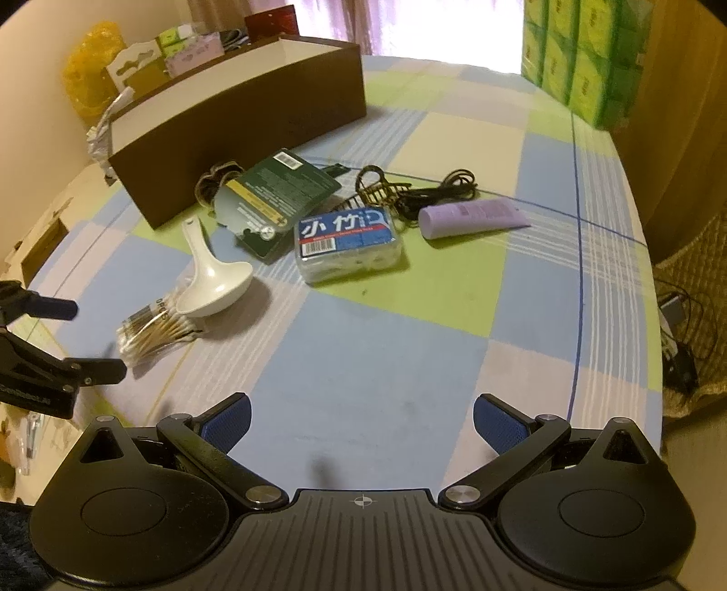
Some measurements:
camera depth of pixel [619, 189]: 32 cm
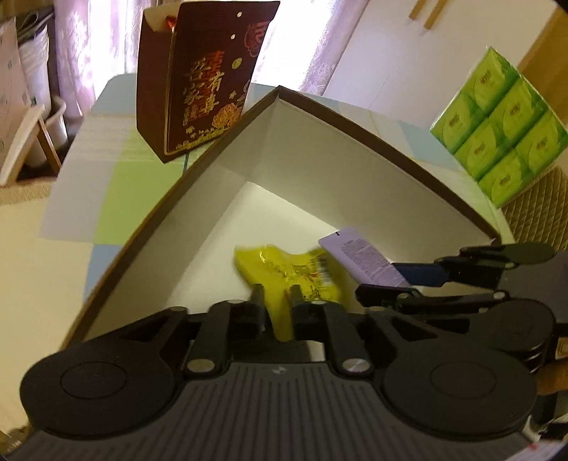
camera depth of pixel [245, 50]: 19 cm
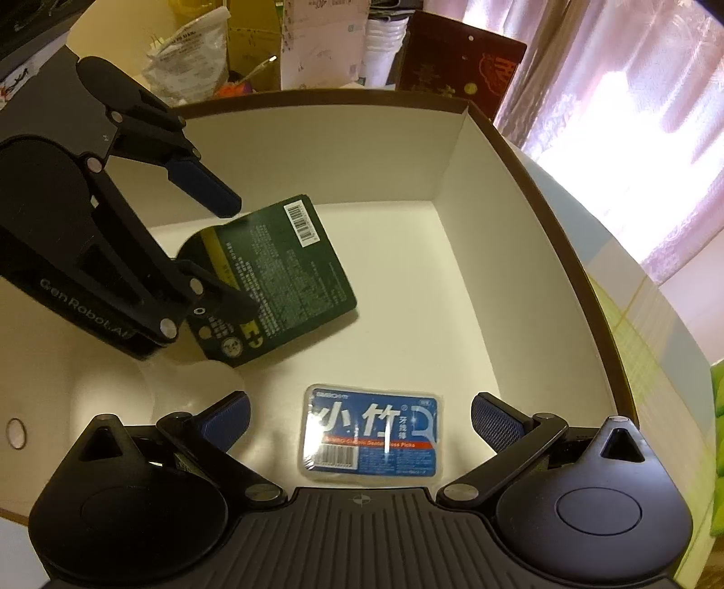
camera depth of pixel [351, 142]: 23 cm
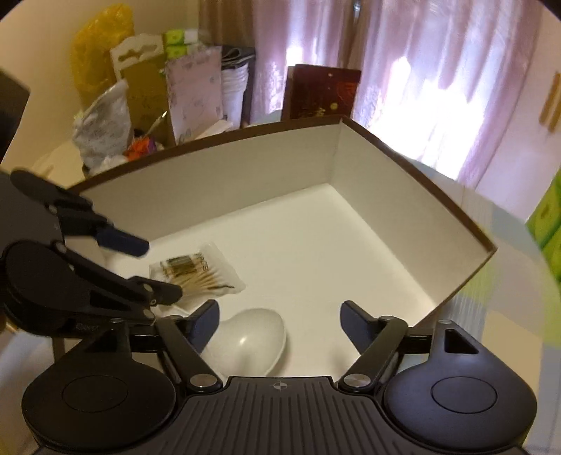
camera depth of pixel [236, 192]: 31 cm
